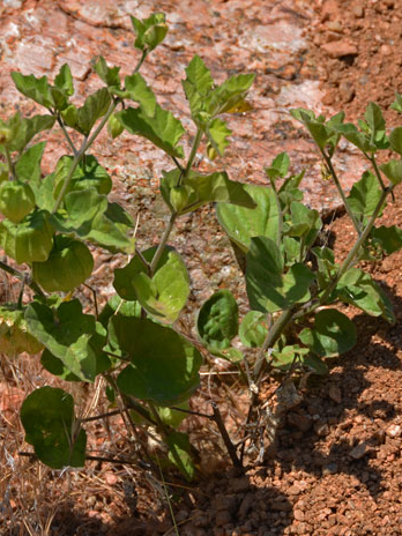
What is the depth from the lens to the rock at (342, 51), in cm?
317.4
